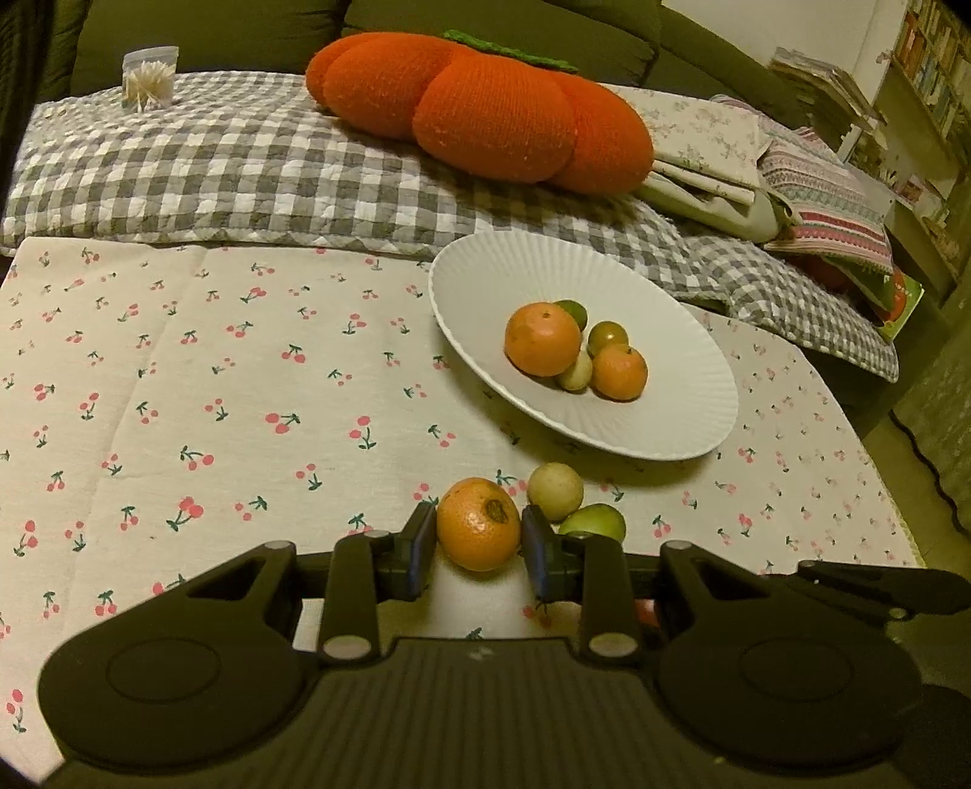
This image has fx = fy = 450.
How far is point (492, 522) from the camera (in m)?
0.15
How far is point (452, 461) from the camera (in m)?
0.21
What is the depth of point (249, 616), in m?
0.06
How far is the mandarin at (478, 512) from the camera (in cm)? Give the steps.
Physical span: about 3.5 cm
Endpoints: (478, 477), (478, 573)
Span in pixels = 573 - 477 = 96 px
Depth = focal length * physical span / span in pixels = 450 * 3.5 / 96 = 16.4 cm
